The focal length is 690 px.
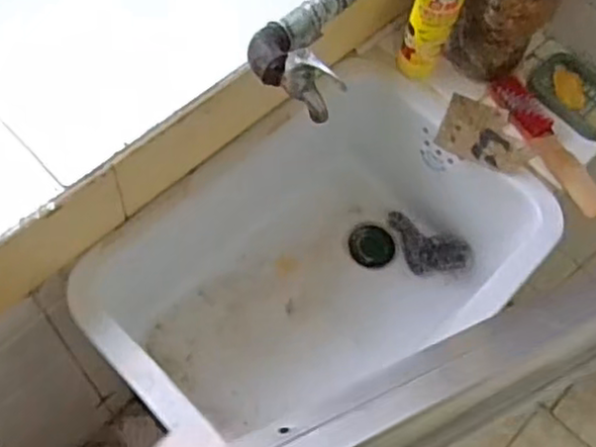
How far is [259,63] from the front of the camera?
2.193 ft

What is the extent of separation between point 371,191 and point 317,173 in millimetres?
89

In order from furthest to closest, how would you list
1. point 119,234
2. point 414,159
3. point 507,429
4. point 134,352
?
point 507,429, point 414,159, point 119,234, point 134,352

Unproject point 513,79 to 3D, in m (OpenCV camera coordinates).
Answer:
(0.283, -0.189, 0.909)

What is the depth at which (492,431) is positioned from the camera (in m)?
1.401

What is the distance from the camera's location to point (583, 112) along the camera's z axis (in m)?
0.922

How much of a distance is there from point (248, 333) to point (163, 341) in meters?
0.116

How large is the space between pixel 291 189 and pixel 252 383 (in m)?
0.288

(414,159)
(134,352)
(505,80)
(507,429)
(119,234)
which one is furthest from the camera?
(507,429)

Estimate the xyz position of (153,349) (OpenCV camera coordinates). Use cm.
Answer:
(-19.3, 16.9, 92.8)

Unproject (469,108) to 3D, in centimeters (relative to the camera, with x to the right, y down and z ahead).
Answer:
(22.4, -15.1, 90.4)

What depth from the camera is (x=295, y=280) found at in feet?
3.310

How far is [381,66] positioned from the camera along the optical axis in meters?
0.939

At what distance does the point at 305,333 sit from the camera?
37.55 inches

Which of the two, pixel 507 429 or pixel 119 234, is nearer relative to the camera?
pixel 119 234

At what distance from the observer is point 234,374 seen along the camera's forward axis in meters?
0.915

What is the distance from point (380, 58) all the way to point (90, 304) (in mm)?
502

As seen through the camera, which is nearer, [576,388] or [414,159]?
[414,159]

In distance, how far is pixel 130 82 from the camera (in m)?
1.031

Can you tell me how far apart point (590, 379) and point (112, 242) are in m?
1.096

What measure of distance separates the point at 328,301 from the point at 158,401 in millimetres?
347

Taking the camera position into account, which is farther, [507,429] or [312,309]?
[507,429]

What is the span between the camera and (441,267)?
998mm
